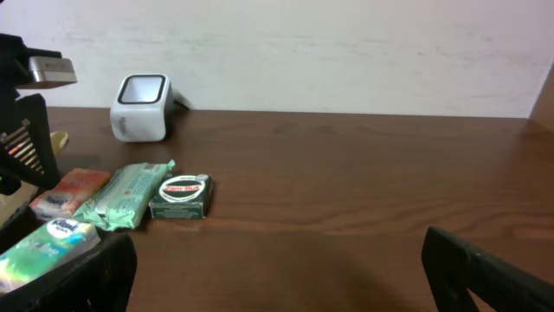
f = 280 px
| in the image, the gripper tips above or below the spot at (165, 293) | above |
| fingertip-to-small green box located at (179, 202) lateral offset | 4.3 in left |
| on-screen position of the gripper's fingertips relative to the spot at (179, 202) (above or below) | below |
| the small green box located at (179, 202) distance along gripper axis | 7.8 in |
